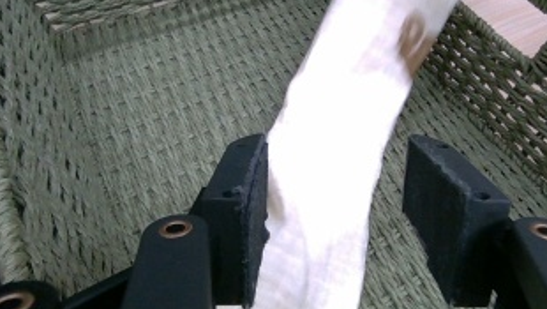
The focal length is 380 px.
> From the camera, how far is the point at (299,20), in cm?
33.5
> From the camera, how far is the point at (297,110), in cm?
24.3
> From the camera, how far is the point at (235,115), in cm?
28.4
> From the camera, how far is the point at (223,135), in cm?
27.5
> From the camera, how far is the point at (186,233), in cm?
6.9
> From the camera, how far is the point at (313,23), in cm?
33.2
